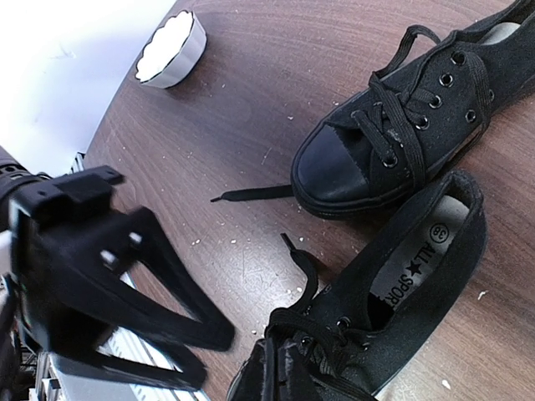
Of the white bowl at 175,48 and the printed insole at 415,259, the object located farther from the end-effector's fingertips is the white bowl.
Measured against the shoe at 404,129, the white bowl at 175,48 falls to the left in the image.
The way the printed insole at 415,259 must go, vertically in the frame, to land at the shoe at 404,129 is up.
